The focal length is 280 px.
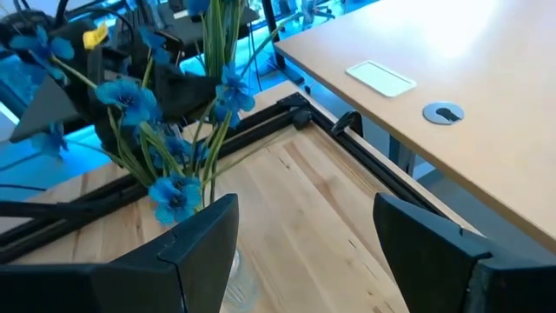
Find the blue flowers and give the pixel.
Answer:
(175, 165)

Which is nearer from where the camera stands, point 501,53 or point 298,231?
point 298,231

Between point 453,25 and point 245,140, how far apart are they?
737mm

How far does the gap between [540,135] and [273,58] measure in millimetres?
2596

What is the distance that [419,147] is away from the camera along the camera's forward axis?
0.530 meters

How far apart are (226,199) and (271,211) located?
399mm

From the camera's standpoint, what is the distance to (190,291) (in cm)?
6.4

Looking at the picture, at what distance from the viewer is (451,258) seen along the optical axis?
0.064 m

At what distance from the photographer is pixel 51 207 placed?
51.7 cm

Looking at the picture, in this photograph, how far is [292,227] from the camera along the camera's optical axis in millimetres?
457

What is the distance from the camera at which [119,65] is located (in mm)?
277

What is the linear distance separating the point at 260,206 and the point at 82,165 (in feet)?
7.893

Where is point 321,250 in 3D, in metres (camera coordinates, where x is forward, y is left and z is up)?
(0.417, -0.056, -0.140)

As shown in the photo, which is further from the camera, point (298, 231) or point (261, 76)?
point (261, 76)

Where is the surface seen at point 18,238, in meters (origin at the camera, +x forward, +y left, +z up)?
(0.561, 0.534, -0.166)

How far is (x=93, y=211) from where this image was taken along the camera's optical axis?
557 mm

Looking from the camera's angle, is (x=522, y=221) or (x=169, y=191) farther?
(x=522, y=221)

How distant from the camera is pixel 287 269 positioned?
407mm
